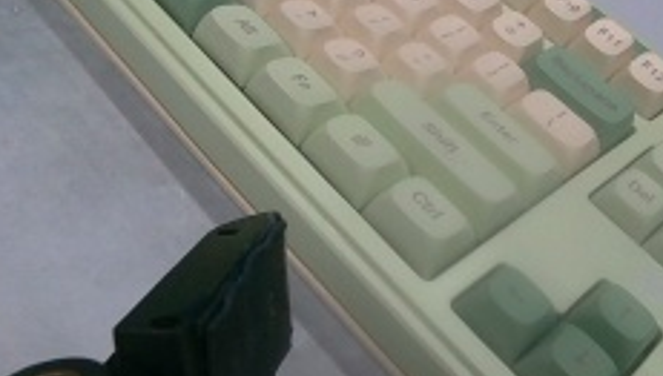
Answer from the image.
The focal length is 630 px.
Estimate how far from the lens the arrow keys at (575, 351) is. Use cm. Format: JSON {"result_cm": 12.3}
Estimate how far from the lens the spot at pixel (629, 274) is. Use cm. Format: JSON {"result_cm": 14.8}
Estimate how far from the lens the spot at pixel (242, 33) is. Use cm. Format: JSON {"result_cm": 17.2}
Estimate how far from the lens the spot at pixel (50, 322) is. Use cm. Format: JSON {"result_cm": 14.0}
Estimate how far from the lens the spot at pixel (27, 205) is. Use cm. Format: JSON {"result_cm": 15.8}
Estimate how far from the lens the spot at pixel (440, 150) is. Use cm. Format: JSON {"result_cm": 15.6}
